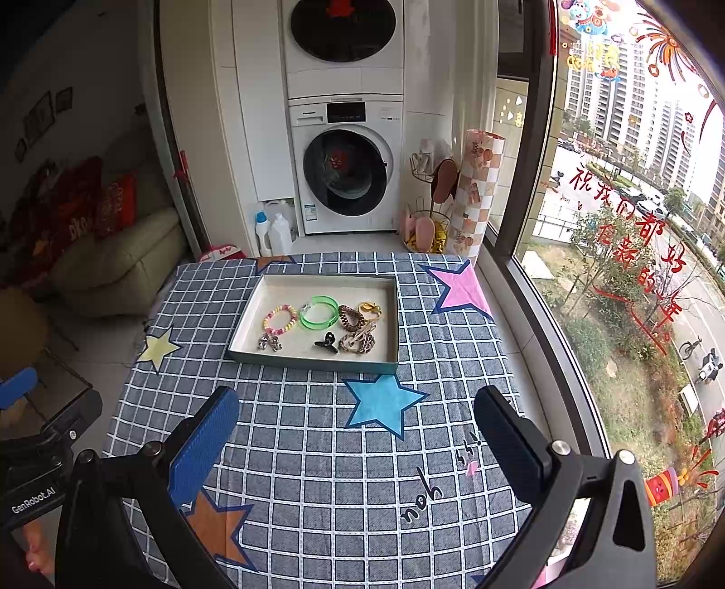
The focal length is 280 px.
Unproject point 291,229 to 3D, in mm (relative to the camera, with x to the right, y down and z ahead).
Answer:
(-407, -509, 1710)

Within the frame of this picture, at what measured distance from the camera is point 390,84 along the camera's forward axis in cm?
104.9

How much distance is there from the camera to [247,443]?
366 millimetres

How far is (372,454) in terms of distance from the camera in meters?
0.358

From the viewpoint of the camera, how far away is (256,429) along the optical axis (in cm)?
38.5

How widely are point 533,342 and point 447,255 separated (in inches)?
28.27

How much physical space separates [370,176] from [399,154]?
0.264m

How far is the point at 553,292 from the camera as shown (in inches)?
39.86

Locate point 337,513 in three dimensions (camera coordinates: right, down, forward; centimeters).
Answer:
(-2.3, 27.2, 29.8)

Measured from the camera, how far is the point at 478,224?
1.134 metres

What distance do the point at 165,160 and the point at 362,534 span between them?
158.2 centimetres

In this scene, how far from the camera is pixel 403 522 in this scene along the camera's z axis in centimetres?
28.6

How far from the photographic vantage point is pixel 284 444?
1.211 feet

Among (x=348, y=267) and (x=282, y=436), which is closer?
(x=282, y=436)

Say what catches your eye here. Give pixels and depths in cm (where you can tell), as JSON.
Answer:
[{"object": "black hair clip", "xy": [326, 342], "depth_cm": 47.8}, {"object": "pink-yellow bead bracelet", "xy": [279, 318]}, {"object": "green bangle", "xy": [319, 311]}, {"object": "window", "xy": [635, 227]}, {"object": "shallow rectangular tray", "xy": [312, 360], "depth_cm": 43.8}]

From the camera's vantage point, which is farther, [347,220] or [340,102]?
[347,220]

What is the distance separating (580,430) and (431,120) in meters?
1.688

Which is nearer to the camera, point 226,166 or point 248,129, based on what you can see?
point 226,166
